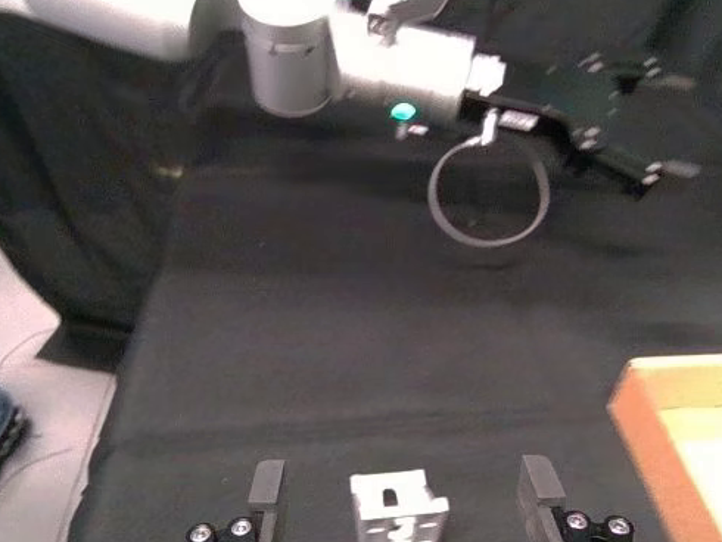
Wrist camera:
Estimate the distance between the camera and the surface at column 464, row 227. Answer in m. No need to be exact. 0.44
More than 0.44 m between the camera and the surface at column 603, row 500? No
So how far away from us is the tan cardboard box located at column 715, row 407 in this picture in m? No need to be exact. 0.33
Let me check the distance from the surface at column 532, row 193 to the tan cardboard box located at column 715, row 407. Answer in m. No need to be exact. 0.22
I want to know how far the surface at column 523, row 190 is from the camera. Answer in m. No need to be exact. 0.49
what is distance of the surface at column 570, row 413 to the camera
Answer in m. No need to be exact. 0.32
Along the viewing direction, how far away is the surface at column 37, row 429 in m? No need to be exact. 1.10
